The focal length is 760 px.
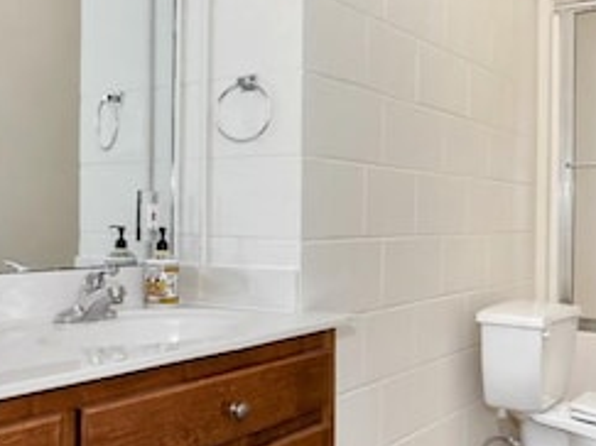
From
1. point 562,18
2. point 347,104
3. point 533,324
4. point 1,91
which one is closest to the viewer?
point 1,91

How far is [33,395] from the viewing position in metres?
1.09

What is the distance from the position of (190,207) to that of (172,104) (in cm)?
28

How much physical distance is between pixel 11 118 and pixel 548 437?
6.49 ft

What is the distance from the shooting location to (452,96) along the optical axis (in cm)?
254

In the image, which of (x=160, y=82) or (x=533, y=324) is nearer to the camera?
(x=160, y=82)

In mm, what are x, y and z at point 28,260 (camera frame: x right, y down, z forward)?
(-605, 84, 1718)

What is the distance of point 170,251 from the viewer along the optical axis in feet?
6.52

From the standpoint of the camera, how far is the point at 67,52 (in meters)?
1.80

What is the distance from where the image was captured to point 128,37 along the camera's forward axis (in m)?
1.94

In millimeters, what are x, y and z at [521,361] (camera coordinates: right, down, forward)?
(747, 461, 2510)

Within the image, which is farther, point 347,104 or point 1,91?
point 347,104

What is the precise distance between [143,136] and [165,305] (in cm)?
44

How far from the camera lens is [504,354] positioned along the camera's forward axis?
2544 mm

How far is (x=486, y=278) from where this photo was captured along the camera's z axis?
2.82 meters

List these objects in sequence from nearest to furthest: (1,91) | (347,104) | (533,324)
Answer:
(1,91) → (347,104) → (533,324)

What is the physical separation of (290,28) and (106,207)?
0.64 metres

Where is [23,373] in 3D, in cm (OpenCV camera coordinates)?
(-39, 22, 110)

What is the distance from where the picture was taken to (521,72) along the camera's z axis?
310 cm

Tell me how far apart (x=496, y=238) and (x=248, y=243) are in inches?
52.8

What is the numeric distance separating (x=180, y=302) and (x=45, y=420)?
0.86 m

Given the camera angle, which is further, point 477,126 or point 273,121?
point 477,126

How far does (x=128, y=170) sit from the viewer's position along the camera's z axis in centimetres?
193
